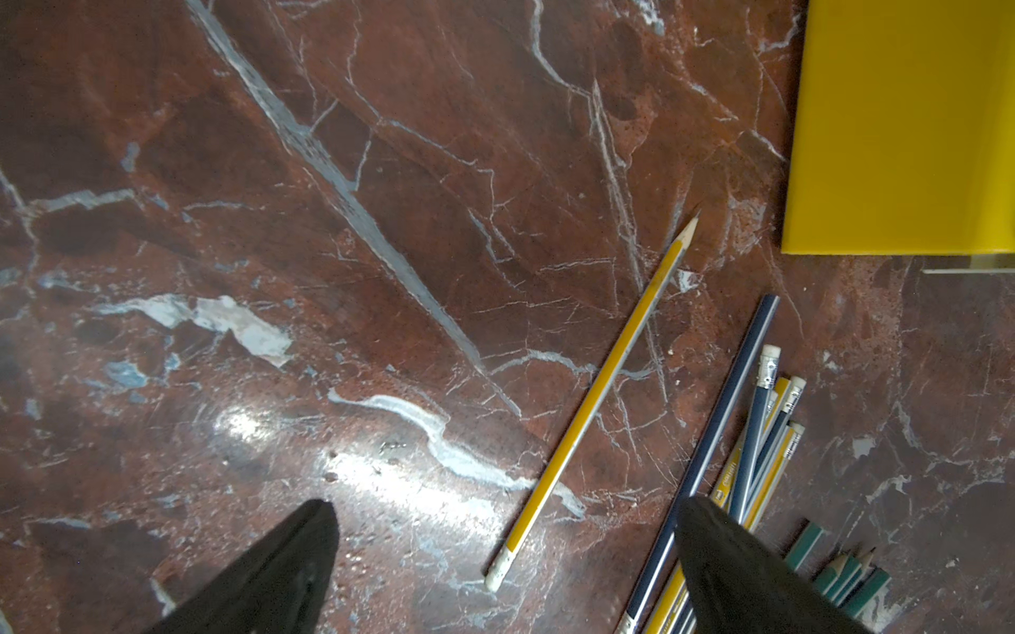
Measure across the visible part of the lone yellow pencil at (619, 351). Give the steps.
True size ~ 18.4 cm
Opposite edges: (487, 589), (695, 216)
Size in the image = sqrt((695 - 487)**2 + (589 - 216)**2) = 427 px
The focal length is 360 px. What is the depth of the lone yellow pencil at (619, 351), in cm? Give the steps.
Distance from the camera = focal length * true size / size in the image = 360 * 18.4 / 427 = 15.5 cm
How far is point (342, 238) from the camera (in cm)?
12.8
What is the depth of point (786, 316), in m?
0.190
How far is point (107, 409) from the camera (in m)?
0.116
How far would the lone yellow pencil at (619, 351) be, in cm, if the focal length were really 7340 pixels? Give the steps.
Distance from the camera = focal length * true size / size in the image = 7340 * 18.4 / 427 = 316.3 cm
